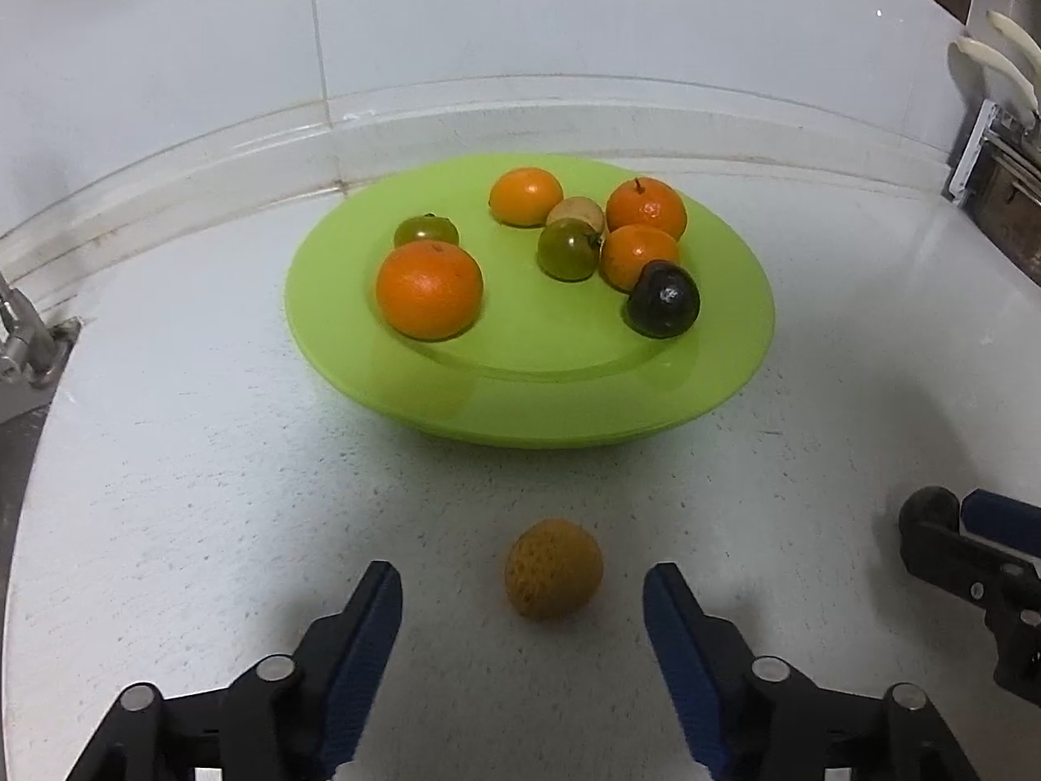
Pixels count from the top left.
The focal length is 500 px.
Would the brownish-yellow fruit at 552,566 need a longer hook than the green fruit at 566,244 to pull it in to the camera?
no
Cropping in from just one edge, from which edge, top or bottom, would the brownish-yellow fruit at 552,566 survive longer than the green fruit at 566,244?
top
Using a depth slice that isolates whichever of the brownish-yellow fruit at 552,566 and the green fruit at 566,244 is nearer, would the slice exclude the green fruit at 566,244?
yes
